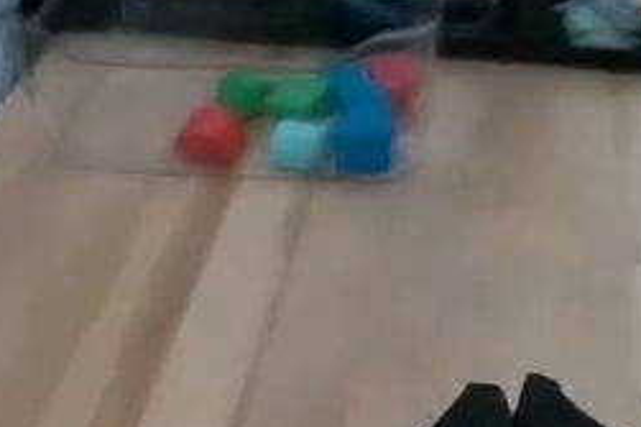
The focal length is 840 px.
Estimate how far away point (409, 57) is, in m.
0.527
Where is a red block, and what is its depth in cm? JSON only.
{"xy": [213, 139], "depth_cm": 50.8}
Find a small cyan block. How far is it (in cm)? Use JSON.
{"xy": [297, 141], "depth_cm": 51.4}
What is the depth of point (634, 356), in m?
0.419
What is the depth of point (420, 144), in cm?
54.4
